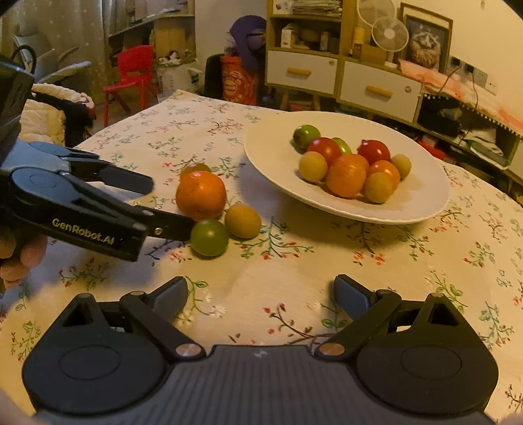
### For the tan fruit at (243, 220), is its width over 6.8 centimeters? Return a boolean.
false

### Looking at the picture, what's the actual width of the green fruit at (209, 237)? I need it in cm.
2.7 centimeters

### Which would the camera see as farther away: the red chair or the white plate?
the red chair

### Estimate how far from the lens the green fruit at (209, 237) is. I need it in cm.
16.2 centimeters

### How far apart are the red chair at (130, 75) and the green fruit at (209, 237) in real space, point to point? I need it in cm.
175.5 centimeters

